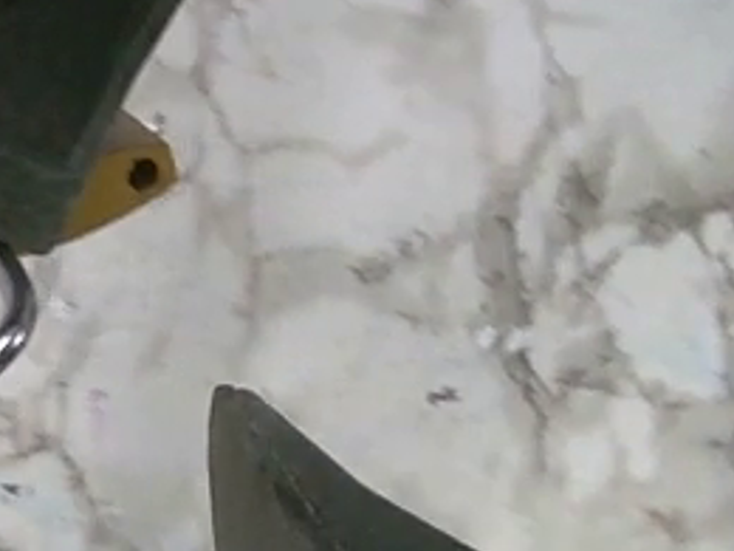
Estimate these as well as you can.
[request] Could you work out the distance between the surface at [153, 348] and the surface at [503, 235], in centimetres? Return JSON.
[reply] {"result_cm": 12.4}
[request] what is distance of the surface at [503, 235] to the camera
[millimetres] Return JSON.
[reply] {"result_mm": 428}
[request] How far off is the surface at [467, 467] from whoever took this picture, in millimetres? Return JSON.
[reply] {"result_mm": 389}
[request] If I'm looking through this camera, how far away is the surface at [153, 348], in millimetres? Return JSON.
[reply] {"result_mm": 383}
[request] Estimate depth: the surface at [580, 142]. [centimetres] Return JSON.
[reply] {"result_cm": 45.1}
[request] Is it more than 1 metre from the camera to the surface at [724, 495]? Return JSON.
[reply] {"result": false}
